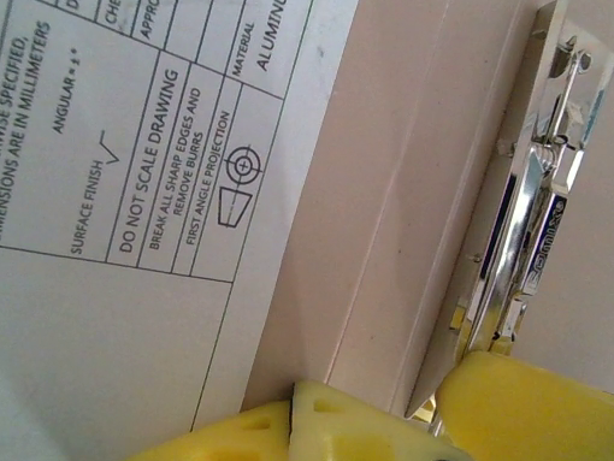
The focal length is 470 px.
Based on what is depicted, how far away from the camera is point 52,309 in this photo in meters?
0.06

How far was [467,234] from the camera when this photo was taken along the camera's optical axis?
11.8 centimetres

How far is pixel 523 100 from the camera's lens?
11.0 cm

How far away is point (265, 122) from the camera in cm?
7.4

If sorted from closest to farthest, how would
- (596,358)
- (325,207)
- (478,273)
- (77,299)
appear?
(77,299) → (325,207) → (478,273) → (596,358)

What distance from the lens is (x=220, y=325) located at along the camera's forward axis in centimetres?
8.1

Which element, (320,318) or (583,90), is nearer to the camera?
(320,318)

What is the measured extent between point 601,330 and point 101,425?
0.527 ft

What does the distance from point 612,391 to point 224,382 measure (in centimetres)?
16.0

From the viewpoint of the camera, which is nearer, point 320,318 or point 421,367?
point 320,318

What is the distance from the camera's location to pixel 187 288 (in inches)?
2.95

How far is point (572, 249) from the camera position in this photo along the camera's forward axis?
0.470 feet

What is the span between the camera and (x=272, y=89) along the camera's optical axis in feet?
0.24

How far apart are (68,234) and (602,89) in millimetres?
129

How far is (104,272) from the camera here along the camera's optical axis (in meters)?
0.07

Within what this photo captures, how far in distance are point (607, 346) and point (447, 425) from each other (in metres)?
0.09

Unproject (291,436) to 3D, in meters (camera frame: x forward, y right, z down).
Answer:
(0.073, -0.002, 0.032)

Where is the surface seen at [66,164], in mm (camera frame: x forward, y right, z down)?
(60, -31, -9)

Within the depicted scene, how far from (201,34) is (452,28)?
5.5 cm

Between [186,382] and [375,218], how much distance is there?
48mm

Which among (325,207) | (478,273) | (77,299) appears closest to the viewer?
(77,299)

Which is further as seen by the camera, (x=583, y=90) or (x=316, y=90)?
(x=583, y=90)

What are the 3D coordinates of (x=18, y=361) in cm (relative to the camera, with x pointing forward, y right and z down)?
(6.3, -4.0, 1.8)
